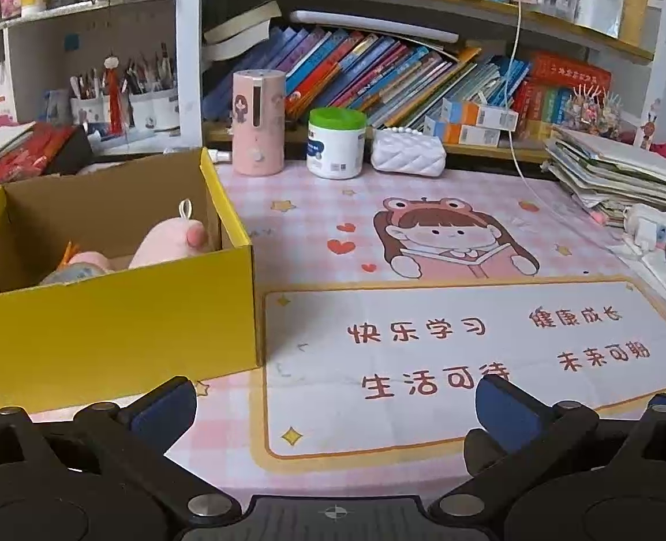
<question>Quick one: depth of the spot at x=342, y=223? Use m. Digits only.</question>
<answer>0.565</answer>
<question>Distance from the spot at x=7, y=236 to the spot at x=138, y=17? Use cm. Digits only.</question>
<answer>72.6</answer>
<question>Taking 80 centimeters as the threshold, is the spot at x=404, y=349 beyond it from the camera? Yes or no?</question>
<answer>no</answer>
